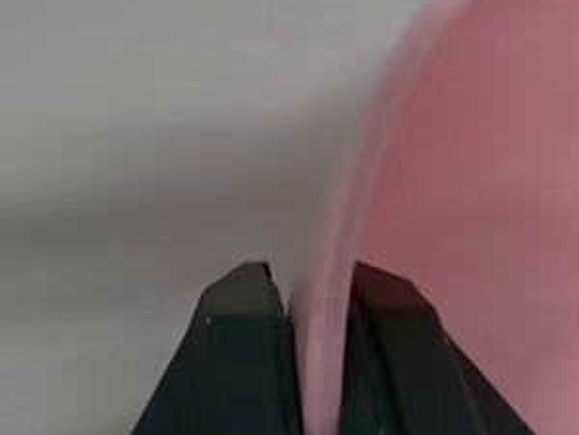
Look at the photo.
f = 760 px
### Is the camera more than 0.1 m away from the surface at (199, 337)?
Nope.

### Give the 3D distance separating the surface at (323, 368) and the surface at (199, 337). Answer in meters. No need to be exact.
0.01 m.

### what depth is the surface at (317, 327) at
Answer in meters. No need to be exact.
0.07 m.

### How far does the surface at (323, 368) lie from the point of view of this shot, in meters? No need to be exact.
0.07 m.

### What is the distance between the camera and the surface at (292, 347), in meters? No need to be exact.
0.07 m.

### How far does the camera sit from the surface at (238, 294), in meters? No need to be exact.
0.07 m.

